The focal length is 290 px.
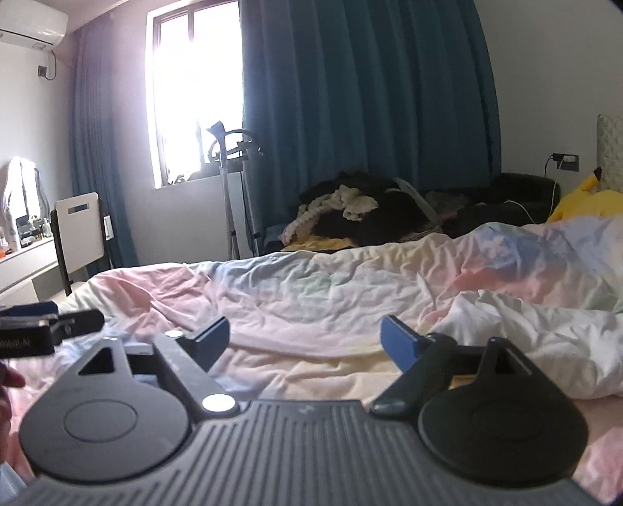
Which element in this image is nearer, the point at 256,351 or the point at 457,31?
the point at 256,351

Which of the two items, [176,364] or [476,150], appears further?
[476,150]

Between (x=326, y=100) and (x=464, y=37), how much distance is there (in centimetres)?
113.5

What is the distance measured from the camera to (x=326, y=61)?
1.459 metres

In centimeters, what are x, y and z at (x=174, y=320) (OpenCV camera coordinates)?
(-23.5, 12.5, 48.1)

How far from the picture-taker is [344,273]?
25.38 inches

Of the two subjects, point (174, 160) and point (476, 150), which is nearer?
point (476, 150)

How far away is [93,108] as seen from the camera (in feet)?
4.852

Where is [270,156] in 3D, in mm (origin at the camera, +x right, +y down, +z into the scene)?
(-194, -548, 1608)

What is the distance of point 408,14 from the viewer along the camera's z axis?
52.12 inches

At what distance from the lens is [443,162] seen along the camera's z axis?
1.628 m

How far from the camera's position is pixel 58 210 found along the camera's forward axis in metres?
0.925

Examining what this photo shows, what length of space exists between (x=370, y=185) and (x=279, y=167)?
540mm

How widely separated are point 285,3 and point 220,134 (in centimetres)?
101.4

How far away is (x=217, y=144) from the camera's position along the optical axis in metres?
1.427

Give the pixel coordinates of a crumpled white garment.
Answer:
(537, 335)

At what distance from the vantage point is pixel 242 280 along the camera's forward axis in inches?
24.55

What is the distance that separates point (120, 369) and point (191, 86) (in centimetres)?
209.8
